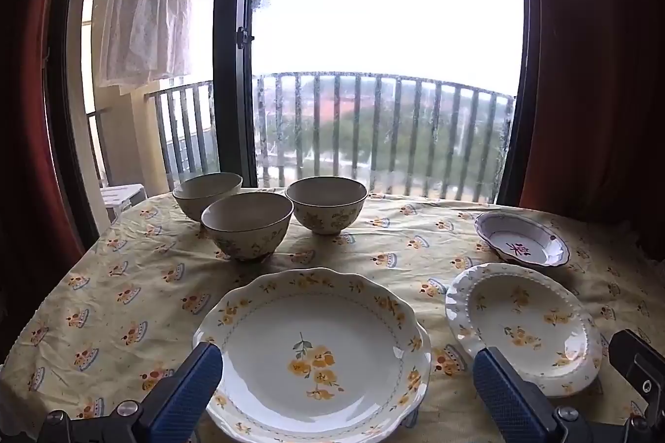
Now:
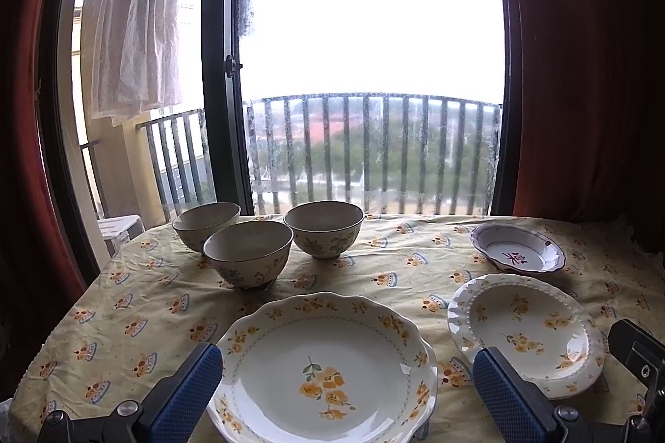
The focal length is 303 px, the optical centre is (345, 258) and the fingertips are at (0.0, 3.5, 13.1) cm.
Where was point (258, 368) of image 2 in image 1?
[247, 341]
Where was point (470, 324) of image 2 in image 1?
[468, 311]
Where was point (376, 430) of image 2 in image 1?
[363, 414]
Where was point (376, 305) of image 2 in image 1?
[373, 285]
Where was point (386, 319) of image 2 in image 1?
[382, 300]
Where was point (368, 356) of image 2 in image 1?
[361, 337]
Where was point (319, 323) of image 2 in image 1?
[313, 299]
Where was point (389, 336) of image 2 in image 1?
[384, 318]
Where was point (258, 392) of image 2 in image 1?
[246, 366]
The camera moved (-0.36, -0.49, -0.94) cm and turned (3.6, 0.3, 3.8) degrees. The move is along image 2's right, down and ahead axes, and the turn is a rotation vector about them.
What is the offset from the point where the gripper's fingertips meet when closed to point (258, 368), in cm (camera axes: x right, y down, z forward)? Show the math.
In image 1: (247, 341)
Lens distortion: small
Without the rotation = (247, 341) rotated by (-3.6, -0.3, -3.8) degrees = (250, 369)
Shift in x = 250 - 258 = -8 px, too small to triangulate
Depth: about 28.5 cm
Right of the camera: about -8.9 cm
Down from the camera: about 11.2 cm
Offset = (right, down, depth) - fingertips = (-8.9, 11.2, 28.5) - (0.0, 3.5, 13.1) = (-8.9, 7.7, 15.4) cm
Between the fingers? no
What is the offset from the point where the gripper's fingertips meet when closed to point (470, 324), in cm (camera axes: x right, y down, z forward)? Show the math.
In image 1: (468, 311)
Lens distortion: small
Without the rotation = (468, 311) rotated by (-3.6, -0.3, -3.8) degrees = (472, 322)
Shift in x = 472 - 470 = 2 px, too small to triangulate
Depth: about 31.3 cm
Right of the camera: about 14.0 cm
Down from the camera: about 7.3 cm
Offset = (right, down, depth) - fingertips = (14.0, 7.3, 31.3) - (0.0, 3.5, 13.1) = (14.0, 3.8, 18.2) cm
Between the fingers? no
